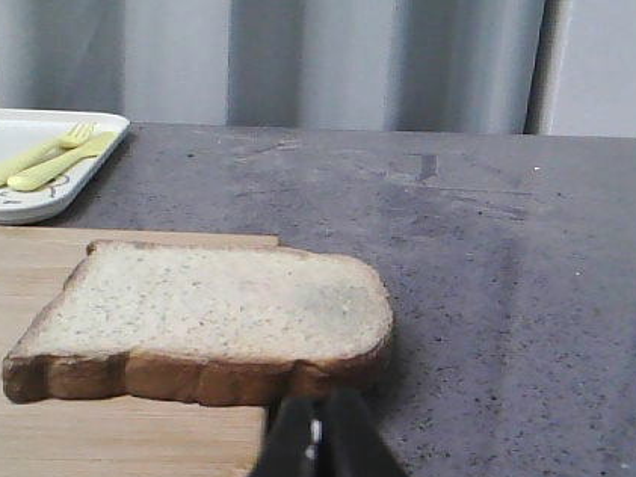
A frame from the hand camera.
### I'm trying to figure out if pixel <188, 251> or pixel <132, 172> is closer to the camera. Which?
pixel <188, 251>

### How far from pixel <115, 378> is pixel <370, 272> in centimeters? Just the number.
12.4

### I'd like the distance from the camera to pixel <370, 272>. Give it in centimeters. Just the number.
33.5

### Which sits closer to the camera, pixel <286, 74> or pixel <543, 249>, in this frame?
pixel <543, 249>

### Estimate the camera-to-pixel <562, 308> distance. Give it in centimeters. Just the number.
38.5

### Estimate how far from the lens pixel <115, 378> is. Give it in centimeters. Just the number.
26.4

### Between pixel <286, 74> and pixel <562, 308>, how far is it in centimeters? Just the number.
45.5

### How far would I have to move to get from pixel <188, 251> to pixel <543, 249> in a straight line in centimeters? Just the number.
23.0

